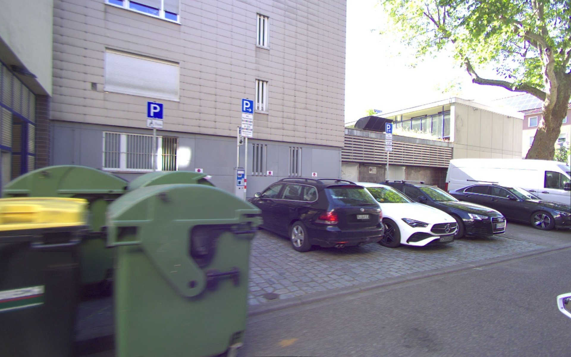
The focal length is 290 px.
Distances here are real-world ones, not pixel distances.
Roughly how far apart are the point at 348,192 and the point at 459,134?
58.8 ft

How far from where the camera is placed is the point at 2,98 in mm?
6563

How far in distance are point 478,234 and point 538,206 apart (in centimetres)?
362

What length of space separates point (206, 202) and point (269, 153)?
11.3m

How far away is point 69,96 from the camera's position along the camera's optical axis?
9.49 metres

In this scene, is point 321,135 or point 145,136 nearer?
point 145,136

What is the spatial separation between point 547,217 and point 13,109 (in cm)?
1620

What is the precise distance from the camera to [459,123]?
68.3ft

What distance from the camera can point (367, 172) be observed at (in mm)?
17698

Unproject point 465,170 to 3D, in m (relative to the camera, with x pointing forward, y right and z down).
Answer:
(15.30, 9.31, -0.52)

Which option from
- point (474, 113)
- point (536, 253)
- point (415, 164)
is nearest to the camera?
point (536, 253)

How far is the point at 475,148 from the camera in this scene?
72.1 ft

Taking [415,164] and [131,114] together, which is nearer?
[131,114]

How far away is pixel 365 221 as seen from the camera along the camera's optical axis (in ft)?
18.9

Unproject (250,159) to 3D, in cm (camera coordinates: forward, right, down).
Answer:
(1288, -164, -88)

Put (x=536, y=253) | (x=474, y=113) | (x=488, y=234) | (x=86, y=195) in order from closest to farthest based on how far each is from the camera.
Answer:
(x=86, y=195)
(x=536, y=253)
(x=488, y=234)
(x=474, y=113)

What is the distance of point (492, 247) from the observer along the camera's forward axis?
7.08 meters

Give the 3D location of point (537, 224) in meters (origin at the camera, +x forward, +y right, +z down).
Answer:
(10.29, 8.79, 1.48)

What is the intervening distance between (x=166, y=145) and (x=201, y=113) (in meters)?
5.51

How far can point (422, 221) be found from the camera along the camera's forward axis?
643 cm

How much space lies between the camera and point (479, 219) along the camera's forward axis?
7.85 m

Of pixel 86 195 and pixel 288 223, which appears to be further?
pixel 288 223

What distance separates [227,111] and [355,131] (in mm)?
7254
